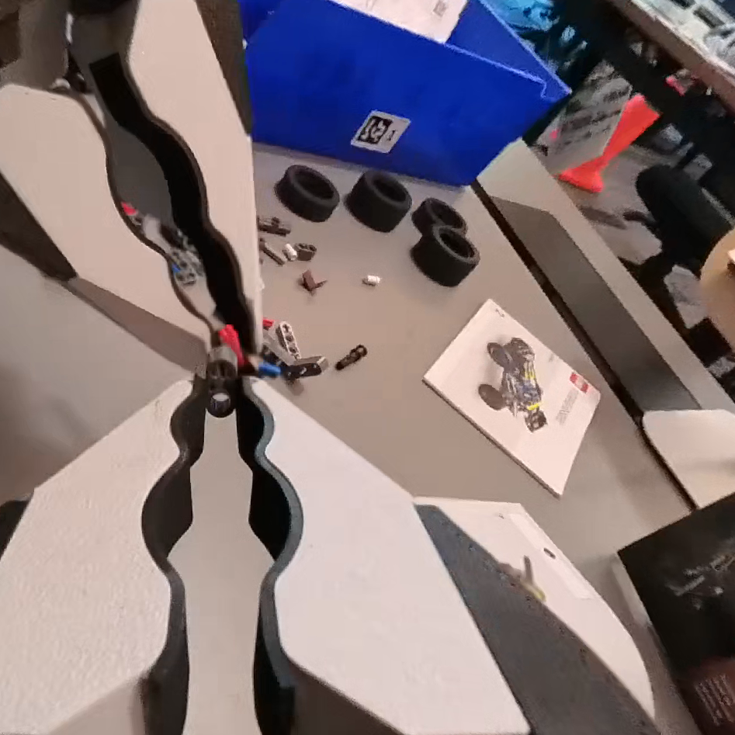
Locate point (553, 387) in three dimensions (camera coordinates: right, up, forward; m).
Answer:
(0.116, -0.019, 0.468)

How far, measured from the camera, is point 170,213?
0.615ft

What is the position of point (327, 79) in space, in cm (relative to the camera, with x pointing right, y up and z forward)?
(-3.6, 19.0, 45.4)

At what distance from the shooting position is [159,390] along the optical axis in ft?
0.888

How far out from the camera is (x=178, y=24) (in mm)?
152

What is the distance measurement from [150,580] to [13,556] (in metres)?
0.020

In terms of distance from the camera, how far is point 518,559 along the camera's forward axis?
318 millimetres

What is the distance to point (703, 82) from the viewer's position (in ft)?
6.270

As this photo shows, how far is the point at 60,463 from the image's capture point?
0.218 meters

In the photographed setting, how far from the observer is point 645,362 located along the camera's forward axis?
59.7cm

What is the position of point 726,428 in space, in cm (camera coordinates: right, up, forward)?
(27.3, -5.8, 58.3)

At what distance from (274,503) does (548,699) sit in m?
0.047

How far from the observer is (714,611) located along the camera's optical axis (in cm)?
33.9

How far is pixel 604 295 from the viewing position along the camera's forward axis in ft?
2.121
